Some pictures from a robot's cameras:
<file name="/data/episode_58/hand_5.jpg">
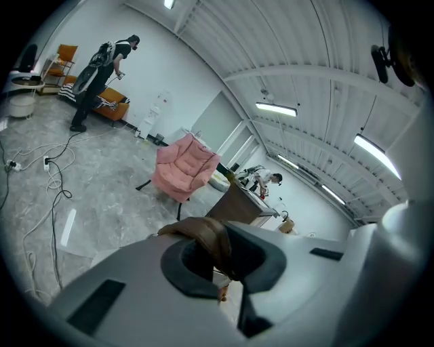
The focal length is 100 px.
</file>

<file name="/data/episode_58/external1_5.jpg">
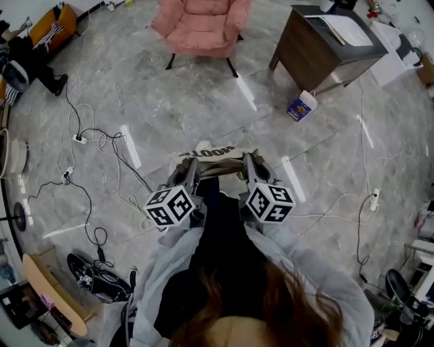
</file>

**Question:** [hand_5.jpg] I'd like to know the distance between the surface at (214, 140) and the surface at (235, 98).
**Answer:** Somewhere around 1.72 m.

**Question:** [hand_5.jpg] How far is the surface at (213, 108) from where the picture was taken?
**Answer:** Roughly 3.07 m.

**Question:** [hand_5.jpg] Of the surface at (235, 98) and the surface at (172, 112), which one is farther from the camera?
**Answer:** That would be the surface at (235, 98).

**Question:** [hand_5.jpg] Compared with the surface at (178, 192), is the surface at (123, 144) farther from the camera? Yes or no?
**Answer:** Yes.

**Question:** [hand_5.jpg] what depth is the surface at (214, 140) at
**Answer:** 3.79 m or so.

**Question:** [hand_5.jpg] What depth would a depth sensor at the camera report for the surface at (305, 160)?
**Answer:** Depth: 3.37 m.

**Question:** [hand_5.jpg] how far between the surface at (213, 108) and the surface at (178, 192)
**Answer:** Close to 3.12 m.

